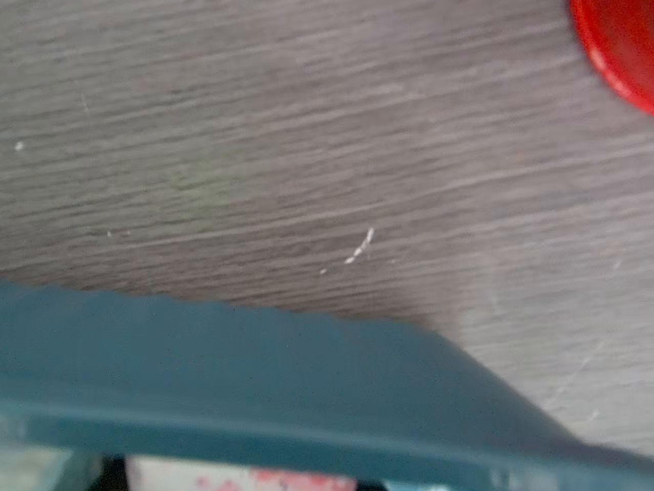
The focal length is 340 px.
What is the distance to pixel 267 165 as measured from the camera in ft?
0.31

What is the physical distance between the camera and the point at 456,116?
100 millimetres

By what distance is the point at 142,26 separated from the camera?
80 mm

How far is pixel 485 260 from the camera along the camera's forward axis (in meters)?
0.11

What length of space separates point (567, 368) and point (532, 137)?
0.226ft

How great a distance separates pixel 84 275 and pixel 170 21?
0.233ft

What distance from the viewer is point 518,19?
9.7 centimetres

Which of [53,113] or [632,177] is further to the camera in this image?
[632,177]

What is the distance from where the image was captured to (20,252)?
8.7cm

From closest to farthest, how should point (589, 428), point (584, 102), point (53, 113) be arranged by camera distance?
point (53, 113) < point (584, 102) < point (589, 428)

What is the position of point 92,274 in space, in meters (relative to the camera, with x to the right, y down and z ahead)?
(-0.071, 0.008, 0.092)

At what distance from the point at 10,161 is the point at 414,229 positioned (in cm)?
11.6

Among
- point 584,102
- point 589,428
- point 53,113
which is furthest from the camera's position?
point 589,428

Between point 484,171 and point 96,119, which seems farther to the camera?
point 484,171

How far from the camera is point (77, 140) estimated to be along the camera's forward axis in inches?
3.26

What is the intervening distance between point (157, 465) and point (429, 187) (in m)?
0.09

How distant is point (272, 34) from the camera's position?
87 mm

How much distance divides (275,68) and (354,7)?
2.3 centimetres

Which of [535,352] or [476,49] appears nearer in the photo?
[476,49]

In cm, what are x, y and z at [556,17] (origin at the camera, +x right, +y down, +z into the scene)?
(5.3, -5.1, 9.8)

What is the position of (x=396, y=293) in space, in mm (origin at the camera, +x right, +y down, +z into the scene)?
(19, 14, 110)

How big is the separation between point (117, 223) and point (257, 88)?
0.174ft

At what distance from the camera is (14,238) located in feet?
0.28
